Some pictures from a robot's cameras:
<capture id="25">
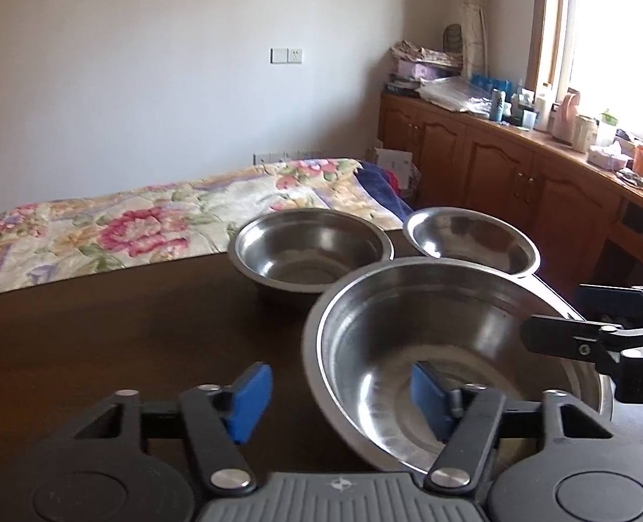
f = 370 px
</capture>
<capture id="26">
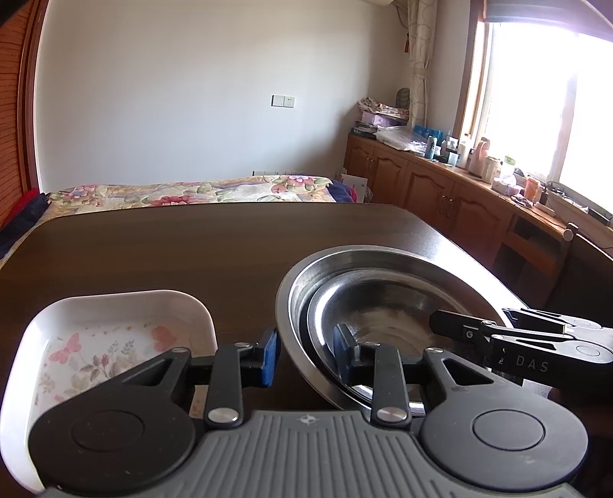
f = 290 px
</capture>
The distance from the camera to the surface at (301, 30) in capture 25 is 67 inches.
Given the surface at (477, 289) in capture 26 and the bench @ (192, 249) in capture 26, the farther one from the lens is the bench @ (192, 249) in capture 26.
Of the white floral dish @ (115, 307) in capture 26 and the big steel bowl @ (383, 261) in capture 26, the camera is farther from the big steel bowl.
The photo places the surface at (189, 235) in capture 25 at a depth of 36 inches.
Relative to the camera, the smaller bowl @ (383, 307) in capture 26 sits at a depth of 9 inches.
